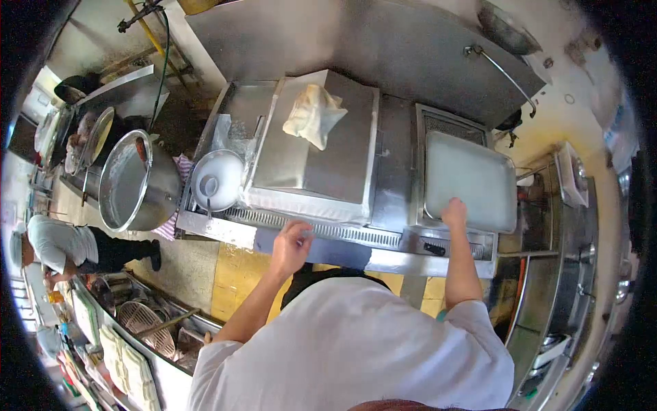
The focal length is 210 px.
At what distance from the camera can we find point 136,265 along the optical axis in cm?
135.5

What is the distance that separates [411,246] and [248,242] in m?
0.59

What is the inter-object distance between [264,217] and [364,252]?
37.7 cm

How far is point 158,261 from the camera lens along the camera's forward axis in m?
1.48

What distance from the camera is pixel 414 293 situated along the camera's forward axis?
1.29 m

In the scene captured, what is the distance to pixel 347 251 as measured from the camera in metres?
0.70

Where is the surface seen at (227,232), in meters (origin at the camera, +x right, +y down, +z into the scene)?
(-0.347, 0.100, 0.698)

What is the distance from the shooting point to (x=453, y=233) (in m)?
0.48

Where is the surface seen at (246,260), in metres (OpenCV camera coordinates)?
(-0.574, 0.414, 1.454)

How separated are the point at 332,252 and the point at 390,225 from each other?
244 millimetres

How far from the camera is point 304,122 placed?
23.10 inches

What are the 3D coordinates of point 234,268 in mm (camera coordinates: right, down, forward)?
(-684, 482, 1447)

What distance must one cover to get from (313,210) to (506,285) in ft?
6.82

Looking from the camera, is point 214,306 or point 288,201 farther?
point 214,306

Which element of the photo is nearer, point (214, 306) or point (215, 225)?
point (215, 225)

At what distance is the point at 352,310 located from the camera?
299 mm

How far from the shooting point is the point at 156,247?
153.6cm

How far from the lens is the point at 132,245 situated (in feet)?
4.85

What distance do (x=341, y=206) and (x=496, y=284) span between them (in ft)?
6.49

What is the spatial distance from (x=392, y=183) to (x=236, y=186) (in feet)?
1.96
